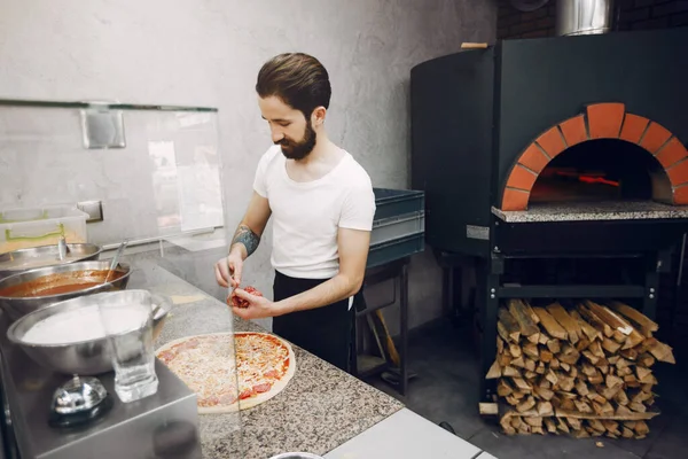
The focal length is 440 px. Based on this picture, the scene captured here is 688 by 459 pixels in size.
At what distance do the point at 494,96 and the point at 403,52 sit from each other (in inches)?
42.8

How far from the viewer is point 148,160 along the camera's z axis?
1.26m

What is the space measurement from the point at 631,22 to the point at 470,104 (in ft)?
5.66

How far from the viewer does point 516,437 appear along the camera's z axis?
2535 mm

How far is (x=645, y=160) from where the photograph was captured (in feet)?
8.72

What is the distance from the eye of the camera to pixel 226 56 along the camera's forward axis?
2.40 meters

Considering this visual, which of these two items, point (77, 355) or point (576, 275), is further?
point (576, 275)

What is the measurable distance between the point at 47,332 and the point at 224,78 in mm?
1949

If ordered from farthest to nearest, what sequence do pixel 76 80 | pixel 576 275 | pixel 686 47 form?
pixel 576 275 → pixel 686 47 → pixel 76 80

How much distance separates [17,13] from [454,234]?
99.5 inches

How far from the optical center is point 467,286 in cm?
418

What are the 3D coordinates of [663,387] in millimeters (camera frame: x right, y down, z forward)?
(2124, 1049, 2941)

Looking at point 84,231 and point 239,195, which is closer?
point 84,231

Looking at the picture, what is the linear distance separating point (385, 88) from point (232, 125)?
133cm

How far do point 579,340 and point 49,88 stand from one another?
113 inches

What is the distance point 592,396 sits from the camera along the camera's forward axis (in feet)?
8.14

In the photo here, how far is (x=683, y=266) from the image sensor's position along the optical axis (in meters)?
3.28

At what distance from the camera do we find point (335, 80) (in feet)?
9.80

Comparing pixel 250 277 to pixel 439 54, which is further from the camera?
pixel 439 54

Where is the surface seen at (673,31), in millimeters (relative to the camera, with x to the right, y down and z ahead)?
(1740, -1044, 2334)

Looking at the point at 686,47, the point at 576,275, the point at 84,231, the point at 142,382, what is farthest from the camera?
the point at 576,275

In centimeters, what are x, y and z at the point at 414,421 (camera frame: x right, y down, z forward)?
(16, 45, 103)

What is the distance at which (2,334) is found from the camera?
85cm
